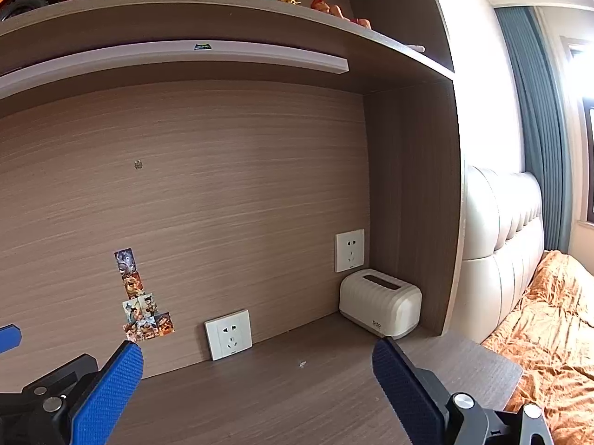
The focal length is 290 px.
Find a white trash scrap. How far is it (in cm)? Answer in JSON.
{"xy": [303, 364], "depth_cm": 48.3}
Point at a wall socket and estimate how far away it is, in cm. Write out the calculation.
Location: (228, 335)
Edges: (206, 341), (251, 329)
Apparent size = sqrt((251 - 206)^2 + (341 - 329)^2) = 47 px
Physical size: about 8.8 cm
Depth = focal length * physical size / apparent size = 290 * 8.8 / 47 = 54.3 cm
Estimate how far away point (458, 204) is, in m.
0.403
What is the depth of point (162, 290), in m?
0.447
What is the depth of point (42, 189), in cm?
31.8
